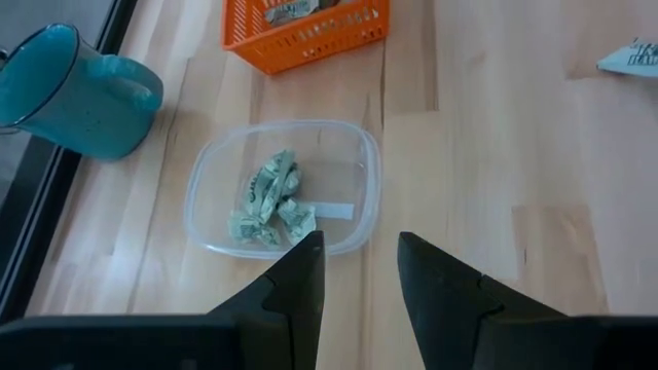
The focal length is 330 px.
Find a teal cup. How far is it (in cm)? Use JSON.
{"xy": [80, 97], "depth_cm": 29.5}
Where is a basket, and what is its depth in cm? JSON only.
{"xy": [345, 26], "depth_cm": 28.0}
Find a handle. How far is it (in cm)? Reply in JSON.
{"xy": [110, 67], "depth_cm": 29.8}
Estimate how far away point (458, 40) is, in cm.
27.7
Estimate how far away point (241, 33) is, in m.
0.31
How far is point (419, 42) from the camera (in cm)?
28.9
